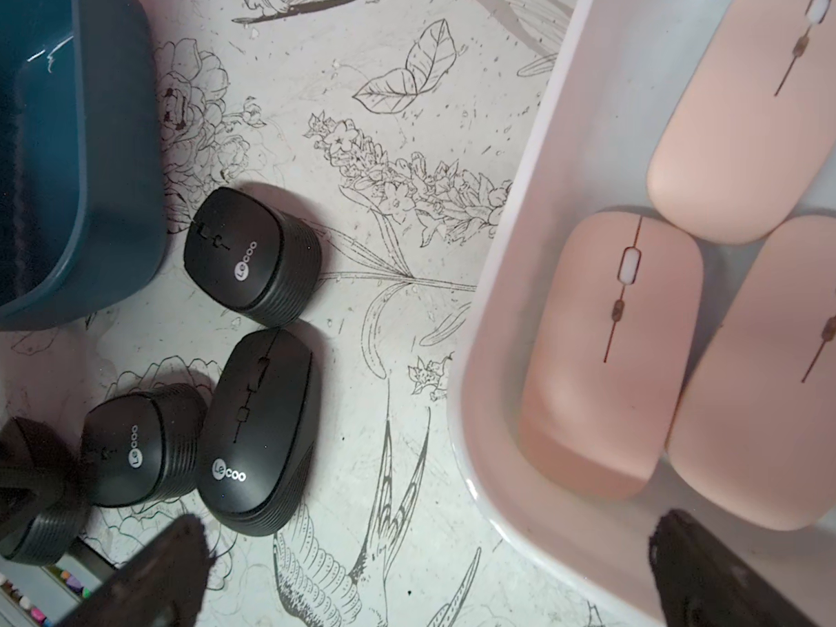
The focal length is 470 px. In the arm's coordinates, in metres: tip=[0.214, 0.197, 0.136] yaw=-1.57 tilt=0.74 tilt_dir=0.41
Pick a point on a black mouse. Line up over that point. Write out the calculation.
Black mouse: pixel (258, 432)
Where the gripper would land: (503, 476)
Gap right in the image ≈ -0.127 m
Gap up in the image ≈ 0.007 m
Image right, in the arm's axes = (cos(yaw), sin(yaw)) = (cos(-1.57), sin(-1.57)) = (0.001, -1.000)
Image up, in the arm's axes = (-sin(yaw), cos(yaw)) = (1.000, 0.001)
Move = gap right × image right + gap up × image up = -0.127 × (0.001, -1.000) + 0.007 × (1.000, 0.001) = (0.007, 0.127) m
Target = tip + move = (0.214, 0.197) + (0.007, 0.127) = (0.221, 0.324) m
Distance to move = √(0.007² + 0.127²) = 0.127 m
Lined up to begin with (within 0.02 m)? 0.127 ≥ 0.02, so no
